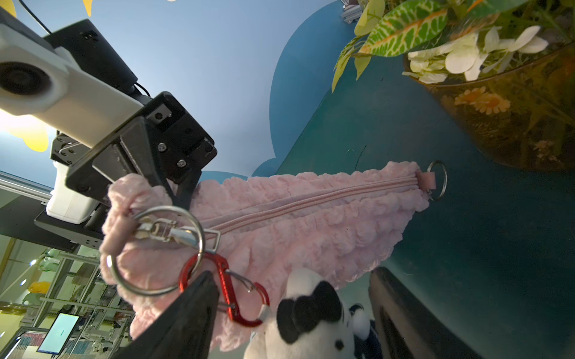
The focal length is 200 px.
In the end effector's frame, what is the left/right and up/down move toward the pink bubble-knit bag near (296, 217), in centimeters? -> The gripper should go 0.5 cm right and 2.3 cm down.
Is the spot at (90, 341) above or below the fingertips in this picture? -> In the picture, the spot at (90, 341) is below the fingertips.
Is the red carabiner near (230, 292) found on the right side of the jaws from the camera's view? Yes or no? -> No.
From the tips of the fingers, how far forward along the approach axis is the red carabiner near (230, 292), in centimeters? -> About 1.3 cm.
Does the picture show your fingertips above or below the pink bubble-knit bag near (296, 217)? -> The fingertips appear below the pink bubble-knit bag near (296, 217) in the picture.
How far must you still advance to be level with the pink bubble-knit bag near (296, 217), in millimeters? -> Still 72 mm.
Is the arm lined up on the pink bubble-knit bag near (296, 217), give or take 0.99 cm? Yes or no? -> No.
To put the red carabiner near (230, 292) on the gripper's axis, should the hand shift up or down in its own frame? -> For pointing at the red carabiner near (230, 292), the required vertical shift in gripper coordinates is down.
